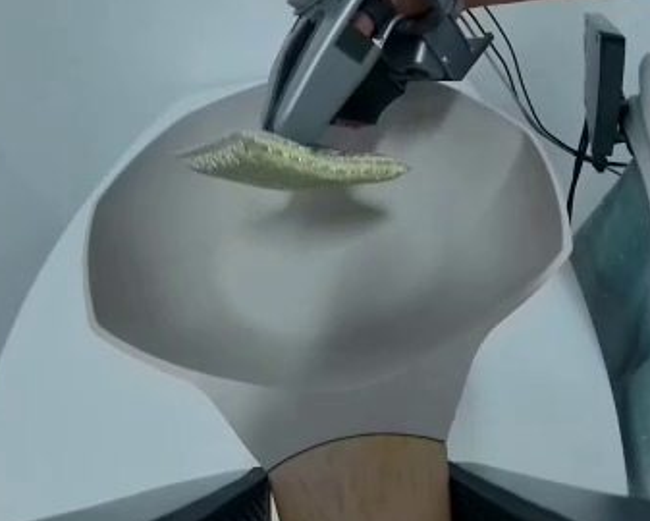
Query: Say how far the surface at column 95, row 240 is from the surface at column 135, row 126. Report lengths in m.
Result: around 0.721 m
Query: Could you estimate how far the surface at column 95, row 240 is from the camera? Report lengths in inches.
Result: around 6.9 in
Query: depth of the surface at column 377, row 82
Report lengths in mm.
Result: around 220 mm
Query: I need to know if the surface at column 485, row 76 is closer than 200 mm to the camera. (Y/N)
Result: N
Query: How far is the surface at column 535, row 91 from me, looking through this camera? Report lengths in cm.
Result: around 48.9 cm
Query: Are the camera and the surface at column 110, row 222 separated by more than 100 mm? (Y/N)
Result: Y
